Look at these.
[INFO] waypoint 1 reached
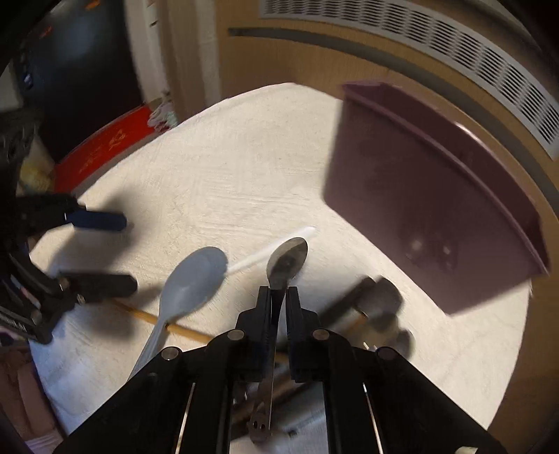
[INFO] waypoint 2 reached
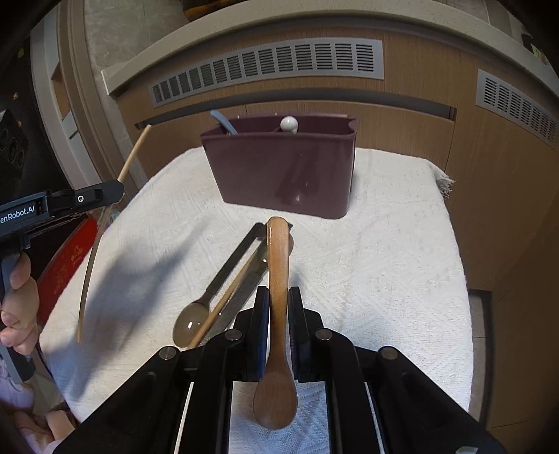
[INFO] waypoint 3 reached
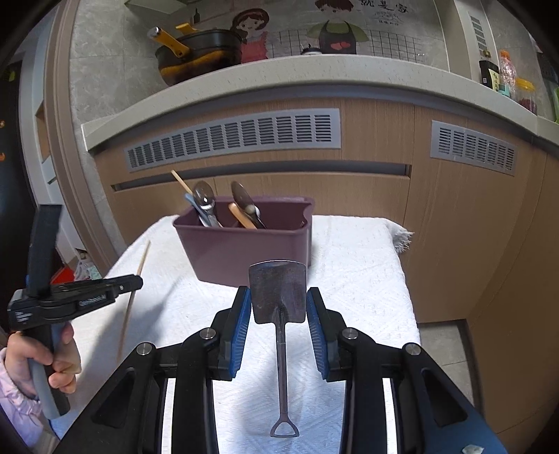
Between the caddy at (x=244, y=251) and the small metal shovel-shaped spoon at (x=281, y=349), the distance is 6.5 inches.
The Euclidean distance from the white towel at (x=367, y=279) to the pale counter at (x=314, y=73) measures 13.9 inches.
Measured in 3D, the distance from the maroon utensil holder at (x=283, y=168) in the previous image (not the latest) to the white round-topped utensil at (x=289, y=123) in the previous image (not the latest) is 2.3 inches.
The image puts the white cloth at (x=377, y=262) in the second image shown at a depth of 7.8 inches.
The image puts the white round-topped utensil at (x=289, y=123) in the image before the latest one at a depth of 8.9 inches.
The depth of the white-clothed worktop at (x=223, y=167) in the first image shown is 8.3 inches.
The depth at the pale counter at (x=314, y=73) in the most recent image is 11.4 inches.
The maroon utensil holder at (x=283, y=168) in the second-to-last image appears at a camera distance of 8.8 inches.
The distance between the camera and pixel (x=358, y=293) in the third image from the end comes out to 5.9 inches.
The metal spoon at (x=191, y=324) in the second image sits 6.9 inches from the camera.
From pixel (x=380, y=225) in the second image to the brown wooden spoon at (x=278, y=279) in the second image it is 6.7 inches.
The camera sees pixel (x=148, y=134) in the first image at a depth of 44.3 inches.
